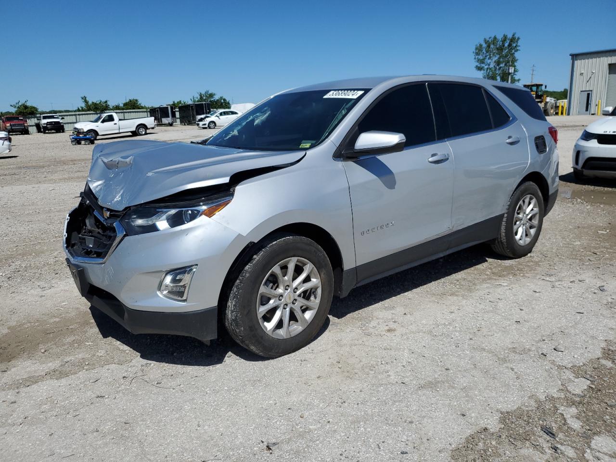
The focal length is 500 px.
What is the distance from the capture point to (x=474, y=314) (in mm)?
4008

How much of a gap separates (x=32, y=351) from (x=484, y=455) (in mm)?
3084

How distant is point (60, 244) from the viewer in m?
6.14

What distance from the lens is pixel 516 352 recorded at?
3371mm

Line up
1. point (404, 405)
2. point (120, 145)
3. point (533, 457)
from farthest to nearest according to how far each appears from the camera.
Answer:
1. point (120, 145)
2. point (404, 405)
3. point (533, 457)

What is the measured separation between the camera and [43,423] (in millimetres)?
2762

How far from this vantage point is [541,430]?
256 cm

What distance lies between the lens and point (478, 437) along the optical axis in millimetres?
2531

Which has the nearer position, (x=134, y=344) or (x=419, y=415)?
(x=419, y=415)

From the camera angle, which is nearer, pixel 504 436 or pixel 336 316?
pixel 504 436

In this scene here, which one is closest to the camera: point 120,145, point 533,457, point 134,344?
point 533,457

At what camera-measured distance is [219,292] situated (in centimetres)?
302

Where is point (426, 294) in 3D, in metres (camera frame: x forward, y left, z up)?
(4.44, -1.05, -0.56)

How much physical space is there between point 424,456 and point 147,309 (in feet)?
5.66

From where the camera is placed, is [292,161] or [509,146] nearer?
[292,161]

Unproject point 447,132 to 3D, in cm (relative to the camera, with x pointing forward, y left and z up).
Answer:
(425, -118, 84)

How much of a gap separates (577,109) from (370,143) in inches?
1899

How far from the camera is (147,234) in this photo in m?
2.90

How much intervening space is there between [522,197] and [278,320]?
9.94ft

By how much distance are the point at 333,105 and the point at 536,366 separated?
2343 mm

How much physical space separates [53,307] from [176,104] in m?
72.7

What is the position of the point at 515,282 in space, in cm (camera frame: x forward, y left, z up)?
(467, -194, -48)

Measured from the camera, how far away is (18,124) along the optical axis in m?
43.6
